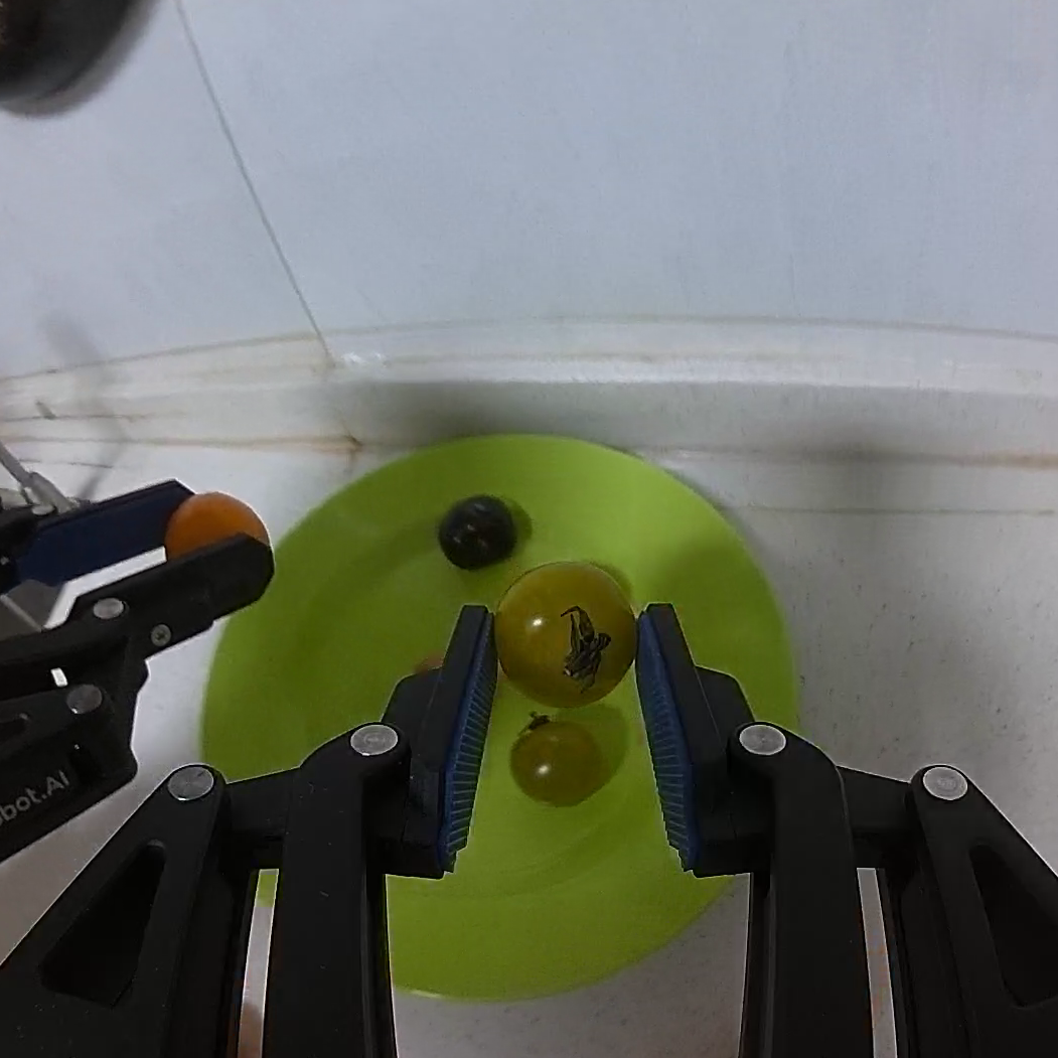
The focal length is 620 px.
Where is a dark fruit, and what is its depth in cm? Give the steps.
Position in the image: (477, 531)
Edges: (470, 496), (492, 565)
Size in pixels = √((492 - 470)² + (565 - 496)²) = 72 px
True size ≈ 2.7 cm
Distance from the camera = focal length · true size / size in pixels = 620 · 2.7 / 72 = 23.2 cm
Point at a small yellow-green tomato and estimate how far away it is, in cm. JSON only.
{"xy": [554, 759], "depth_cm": 16.8}
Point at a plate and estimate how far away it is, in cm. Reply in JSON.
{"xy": [316, 669], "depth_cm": 22.1}
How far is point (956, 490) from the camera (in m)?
0.232
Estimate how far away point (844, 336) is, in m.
0.225
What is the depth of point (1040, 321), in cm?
19.5
